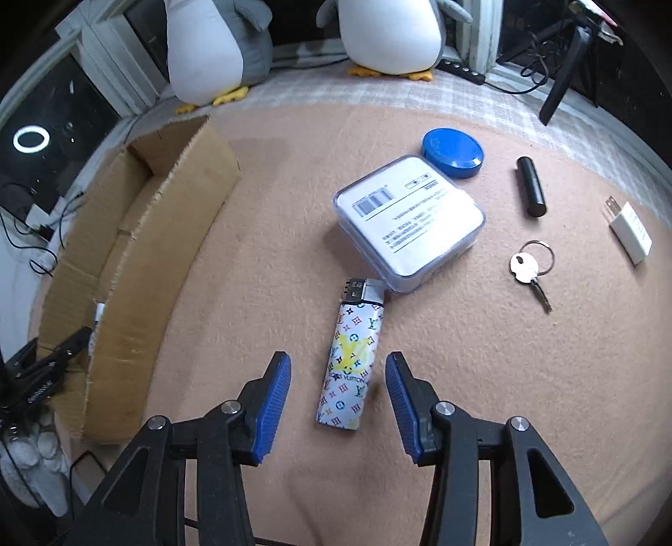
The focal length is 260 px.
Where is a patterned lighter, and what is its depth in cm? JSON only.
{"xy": [353, 357], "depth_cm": 12.9}
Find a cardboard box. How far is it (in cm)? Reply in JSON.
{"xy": [168, 235], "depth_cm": 14.3}
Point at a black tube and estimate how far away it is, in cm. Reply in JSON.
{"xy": [531, 192], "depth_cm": 13.8}
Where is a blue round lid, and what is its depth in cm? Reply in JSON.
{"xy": [452, 152], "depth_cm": 15.9}
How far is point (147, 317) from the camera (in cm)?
14.1
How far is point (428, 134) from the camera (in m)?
0.169
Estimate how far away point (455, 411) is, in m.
0.071
